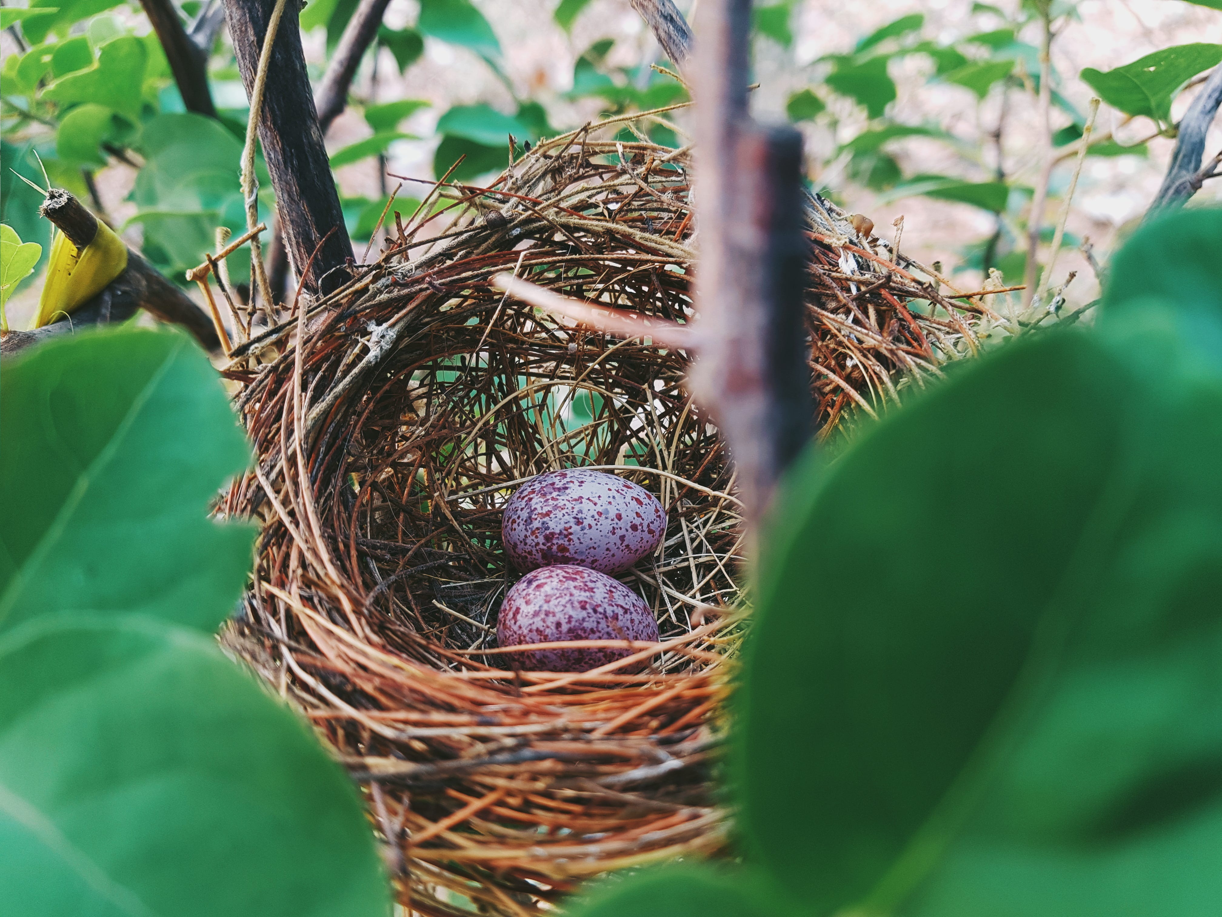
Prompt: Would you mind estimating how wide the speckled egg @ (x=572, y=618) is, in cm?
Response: 1.4 cm.

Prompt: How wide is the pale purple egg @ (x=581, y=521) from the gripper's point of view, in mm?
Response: 15 mm.

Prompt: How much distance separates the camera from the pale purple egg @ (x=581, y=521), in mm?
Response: 133 mm.

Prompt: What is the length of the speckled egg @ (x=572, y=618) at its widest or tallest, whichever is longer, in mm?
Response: 21 mm.

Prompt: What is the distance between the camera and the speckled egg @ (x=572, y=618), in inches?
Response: 4.6 in.

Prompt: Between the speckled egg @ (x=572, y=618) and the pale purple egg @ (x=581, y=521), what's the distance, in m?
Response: 0.019 m.

